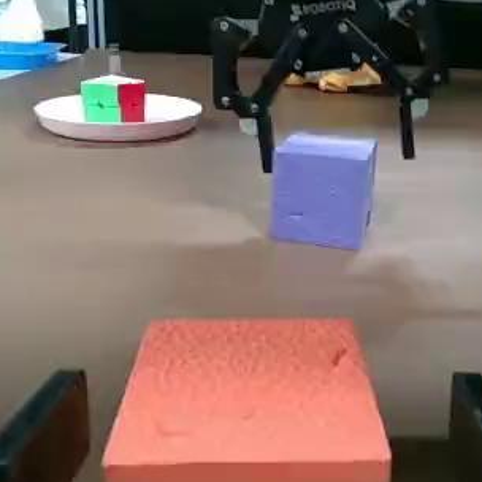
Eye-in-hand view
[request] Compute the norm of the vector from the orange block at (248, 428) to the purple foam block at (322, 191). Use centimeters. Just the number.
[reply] 25.9
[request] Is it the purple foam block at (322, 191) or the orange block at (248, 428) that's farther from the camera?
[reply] purple foam block
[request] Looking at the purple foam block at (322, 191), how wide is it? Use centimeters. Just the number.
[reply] 6.5
